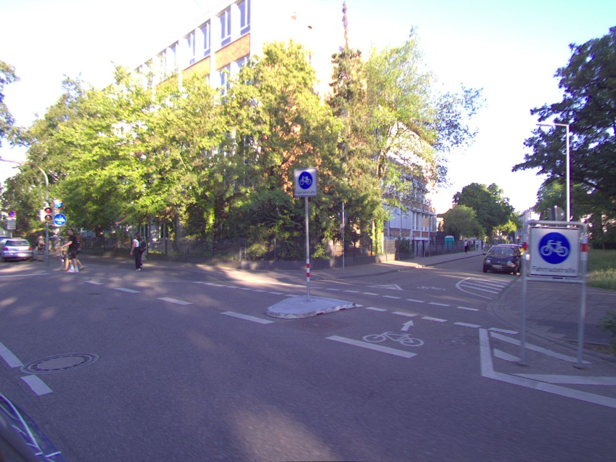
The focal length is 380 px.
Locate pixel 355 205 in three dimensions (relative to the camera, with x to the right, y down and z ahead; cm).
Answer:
(255, -133, 2021)

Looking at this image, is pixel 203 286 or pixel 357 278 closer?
pixel 203 286

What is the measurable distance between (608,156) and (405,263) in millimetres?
15436

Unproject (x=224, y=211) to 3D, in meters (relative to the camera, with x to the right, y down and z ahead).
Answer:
(-4.77, -1.08, 22.27)

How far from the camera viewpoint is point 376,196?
2363 cm

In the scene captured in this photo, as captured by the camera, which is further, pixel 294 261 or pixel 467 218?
pixel 467 218

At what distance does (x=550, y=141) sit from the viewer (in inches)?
1090

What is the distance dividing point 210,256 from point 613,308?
17.3m

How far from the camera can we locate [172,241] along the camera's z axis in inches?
1035

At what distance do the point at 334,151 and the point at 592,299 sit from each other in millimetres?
12220

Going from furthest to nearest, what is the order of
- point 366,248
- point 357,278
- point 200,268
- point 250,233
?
point 366,248
point 200,268
point 250,233
point 357,278

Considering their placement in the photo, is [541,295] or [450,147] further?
[450,147]

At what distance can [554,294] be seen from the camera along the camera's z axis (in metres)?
10.8

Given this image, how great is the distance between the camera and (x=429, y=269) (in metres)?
22.6

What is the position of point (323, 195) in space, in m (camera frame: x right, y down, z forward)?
(0.76, -1.65, 18.43)

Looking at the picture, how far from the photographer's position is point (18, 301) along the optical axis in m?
9.63

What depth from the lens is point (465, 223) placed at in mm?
55428

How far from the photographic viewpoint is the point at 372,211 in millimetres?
20447

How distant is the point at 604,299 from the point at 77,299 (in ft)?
44.2

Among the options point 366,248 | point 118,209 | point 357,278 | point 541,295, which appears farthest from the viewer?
point 366,248

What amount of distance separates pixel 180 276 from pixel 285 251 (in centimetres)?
482

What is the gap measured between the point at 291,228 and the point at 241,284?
5.49 m

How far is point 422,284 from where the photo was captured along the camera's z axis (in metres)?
13.5
